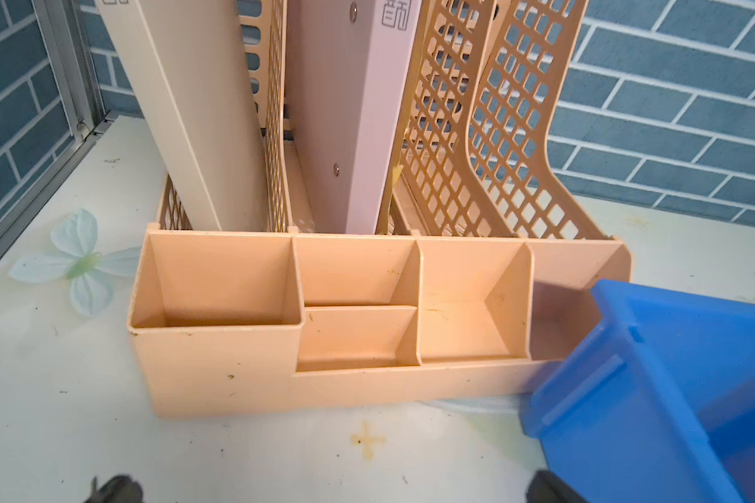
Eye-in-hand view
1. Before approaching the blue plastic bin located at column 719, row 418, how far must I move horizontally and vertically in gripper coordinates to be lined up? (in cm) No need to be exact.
27 centimetres right / 14 centimetres down
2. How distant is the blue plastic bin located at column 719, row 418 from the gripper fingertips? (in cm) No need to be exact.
34 centimetres
